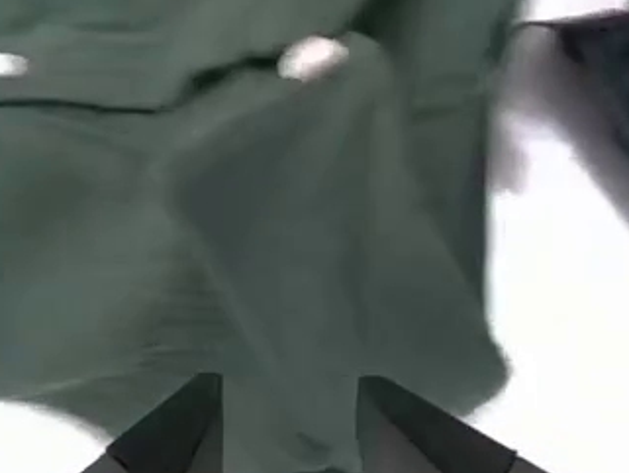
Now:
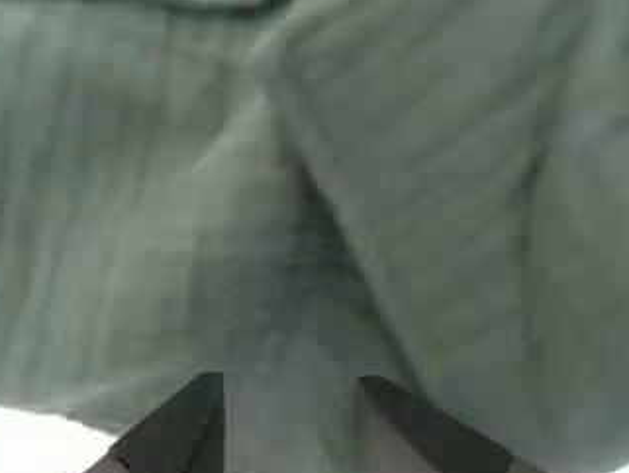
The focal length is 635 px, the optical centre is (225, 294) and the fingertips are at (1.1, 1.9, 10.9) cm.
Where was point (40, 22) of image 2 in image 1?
[10, 125]
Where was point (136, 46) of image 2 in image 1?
[78, 139]
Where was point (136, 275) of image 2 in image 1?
[96, 298]
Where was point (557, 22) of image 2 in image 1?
[348, 149]
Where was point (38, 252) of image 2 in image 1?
[21, 282]
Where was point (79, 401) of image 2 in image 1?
[49, 391]
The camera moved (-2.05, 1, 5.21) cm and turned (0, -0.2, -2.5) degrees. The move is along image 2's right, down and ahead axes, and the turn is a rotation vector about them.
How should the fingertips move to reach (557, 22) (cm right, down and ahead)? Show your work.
Same point in image 1: (348, 149)
Lens distortion: small
Without the rotation = (348, 149) rotated by (0, 0.2, 2.5) degrees = (357, 154)
Parallax in x = 357 - 557 = -200 px
Pixels from centre = 357 - 225 = 132 px
Depth = (focal length * move right - pixels from centre * move ahead) / parallax = (635 * (-2.05) - 132 * 5.21) / (-200) = (-1301.75 - 687.72) / (-200) = -1989.47 / (-200) = 9.9 cm
Right of the camera = (x - centre x) * depth / focal length = (557 - 225) * 9.9 / 635 = 5.2 cm
Down from the camera = (y - centre y) * depth / focal length = (22 - 294) * 9.9 / 635 = -4.2 cm
Offset = (right, down, depth) - fingertips = (5.2, -4.2, 9.9) - (1.1, 1.9, 10.9) = (4.1, -6.1, -1.0) cm
Between the fingers? no
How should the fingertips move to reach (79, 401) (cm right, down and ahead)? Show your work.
Same point in image 1: (49, 391)
Lens distortion: small
Without the rotation = (49, 391) rotated by (0, 0.2, 2.5) degrees = (47, 383)
Parallax in x = 47 - 79 = -32 px
Pixels from centre = 47 - 225 = -178 px
Depth = (focal length * move right - pixels from centre * move ahead) / parallax = (635 * (-2.05) - (-178) * 5.21) / (-32) = (-1301.75 - (-927.38)) / (-32) = -374.37 / (-32) = 11.7 cm
Right of the camera = (x - centre x) * depth / focal length = (79 - 225) * 11.7 / 635 = -2.7 cm
Down from the camera = (y - centre y) * depth / focal length = (401 - 294) * 11.7 / 635 = 2.0 cm
Offset = (right, down, depth) - fingertips = (-2.7, 2.0, 11.7) - (1.1, 1.9, 10.9) = (-3.8, 0.1, 0.8) cm
Between the fingers? maybe
